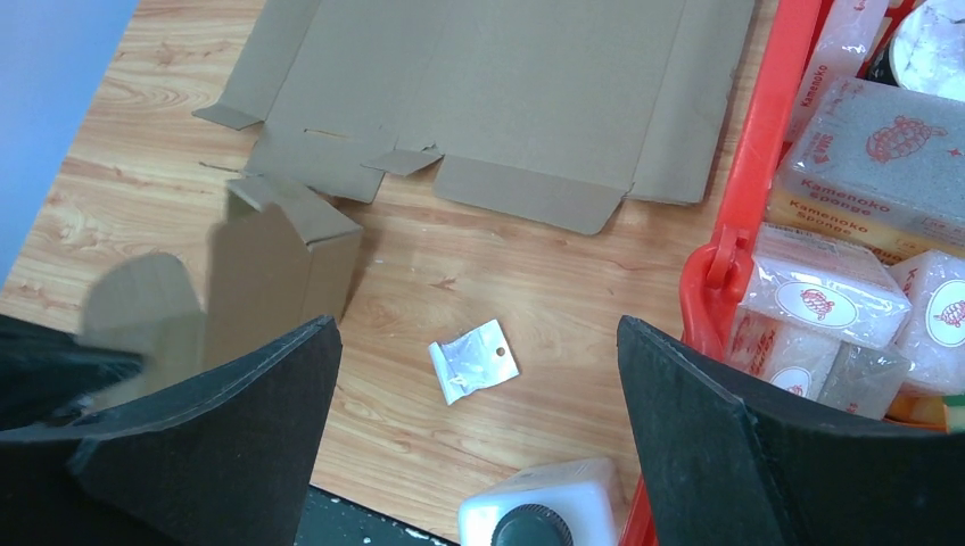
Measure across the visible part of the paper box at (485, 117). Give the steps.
Real span: about 54.0 cm
Opposite edges: (199, 117), (723, 117)
Span in pixels = 723 - 199 = 524 px
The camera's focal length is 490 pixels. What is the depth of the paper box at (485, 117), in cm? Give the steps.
Distance = focal length * real span / span in pixels = 490 * 54.0 / 524 = 50.5 cm
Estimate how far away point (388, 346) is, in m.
0.448
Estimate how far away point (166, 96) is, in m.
0.632
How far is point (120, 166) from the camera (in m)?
0.620
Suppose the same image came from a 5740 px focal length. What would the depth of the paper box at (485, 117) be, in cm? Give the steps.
Distance = focal length * real span / span in pixels = 5740 * 54.0 / 524 = 591.5 cm
